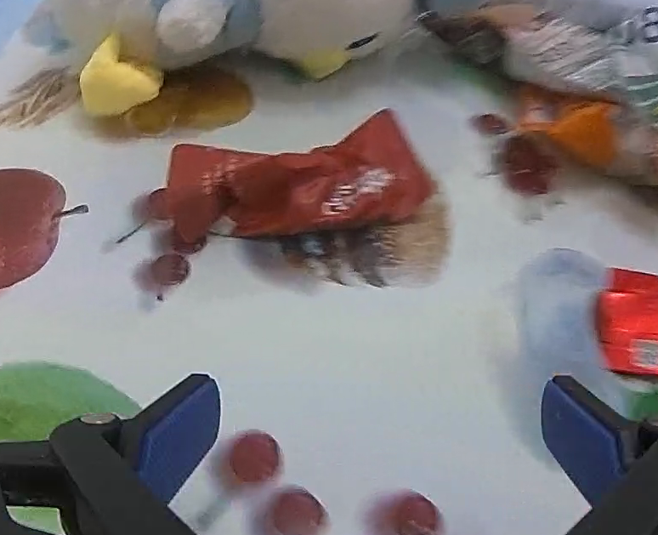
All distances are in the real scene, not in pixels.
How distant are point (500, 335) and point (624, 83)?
0.606ft

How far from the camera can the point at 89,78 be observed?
1.013 feet

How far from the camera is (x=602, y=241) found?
0.311 meters

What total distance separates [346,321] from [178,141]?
143mm

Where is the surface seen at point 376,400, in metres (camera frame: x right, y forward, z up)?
(0.018, 0.240, -0.051)

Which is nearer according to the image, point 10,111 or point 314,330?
point 314,330

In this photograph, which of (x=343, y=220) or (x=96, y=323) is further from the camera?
(x=343, y=220)

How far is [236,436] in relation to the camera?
22.2cm

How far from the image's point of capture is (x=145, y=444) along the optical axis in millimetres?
103

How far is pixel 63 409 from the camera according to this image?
0.218 metres

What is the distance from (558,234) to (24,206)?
26.9cm

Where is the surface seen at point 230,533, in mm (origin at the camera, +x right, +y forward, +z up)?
(-33, 195, -87)

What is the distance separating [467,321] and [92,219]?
179 millimetres

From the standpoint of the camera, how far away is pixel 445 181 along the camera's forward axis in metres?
0.332

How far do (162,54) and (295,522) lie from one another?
247mm

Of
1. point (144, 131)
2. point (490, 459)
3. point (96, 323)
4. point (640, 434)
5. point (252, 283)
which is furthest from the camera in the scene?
point (144, 131)

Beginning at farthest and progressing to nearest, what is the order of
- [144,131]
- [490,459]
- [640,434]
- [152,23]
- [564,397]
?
[144,131] → [152,23] → [490,459] → [564,397] → [640,434]

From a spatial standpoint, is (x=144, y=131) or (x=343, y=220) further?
(x=144, y=131)

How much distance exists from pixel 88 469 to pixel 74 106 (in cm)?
30.9

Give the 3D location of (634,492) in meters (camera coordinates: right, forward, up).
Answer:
(0.040, 0.074, -0.031)

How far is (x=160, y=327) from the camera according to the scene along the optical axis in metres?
0.251

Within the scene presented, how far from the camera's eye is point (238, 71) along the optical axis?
382 millimetres

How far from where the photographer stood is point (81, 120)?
336 millimetres
